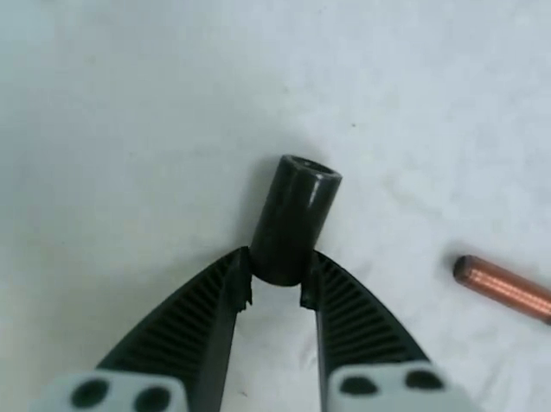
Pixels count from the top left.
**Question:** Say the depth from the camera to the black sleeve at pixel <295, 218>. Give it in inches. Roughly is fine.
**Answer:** 5 inches

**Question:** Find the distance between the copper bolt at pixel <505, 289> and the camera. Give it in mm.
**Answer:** 128 millimetres

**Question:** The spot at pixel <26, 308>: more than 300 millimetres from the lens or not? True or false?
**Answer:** False

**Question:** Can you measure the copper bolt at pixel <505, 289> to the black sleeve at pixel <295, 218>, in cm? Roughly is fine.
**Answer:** 7 centimetres

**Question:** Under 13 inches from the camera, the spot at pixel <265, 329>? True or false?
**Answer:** True

